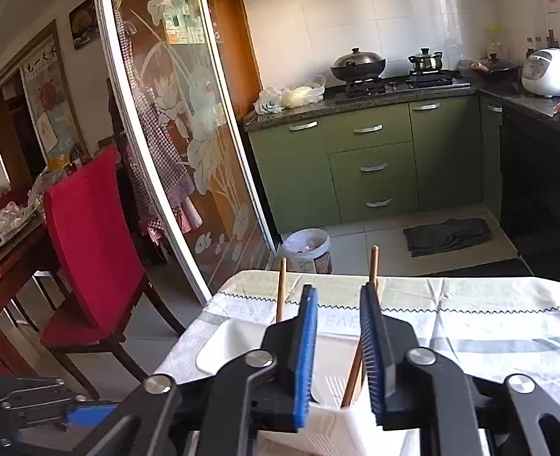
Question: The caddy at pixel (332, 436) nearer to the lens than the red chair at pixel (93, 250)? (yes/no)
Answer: Yes.

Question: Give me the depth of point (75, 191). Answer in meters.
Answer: Point (75, 191) sits about 0.912 m away.

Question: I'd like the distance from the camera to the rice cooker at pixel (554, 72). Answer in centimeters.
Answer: Roughly 86.7 cm from the viewpoint.

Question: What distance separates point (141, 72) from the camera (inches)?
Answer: Roughly 35.9 in.

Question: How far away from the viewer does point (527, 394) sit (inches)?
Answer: It's about 2.1 in away.

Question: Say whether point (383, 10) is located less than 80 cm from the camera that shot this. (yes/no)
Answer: No.

